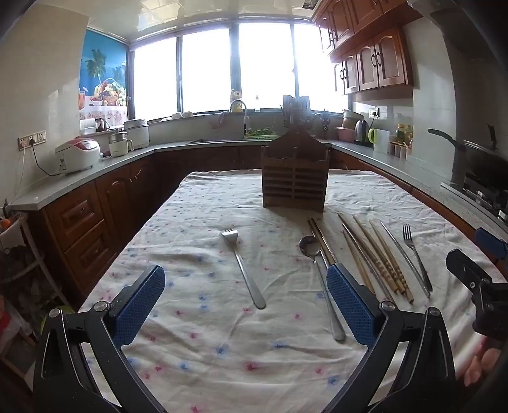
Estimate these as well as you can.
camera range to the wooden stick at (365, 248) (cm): 27.7
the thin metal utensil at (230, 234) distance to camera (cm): 32.4
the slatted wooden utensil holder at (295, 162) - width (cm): 14.2
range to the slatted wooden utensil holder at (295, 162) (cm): 38.7
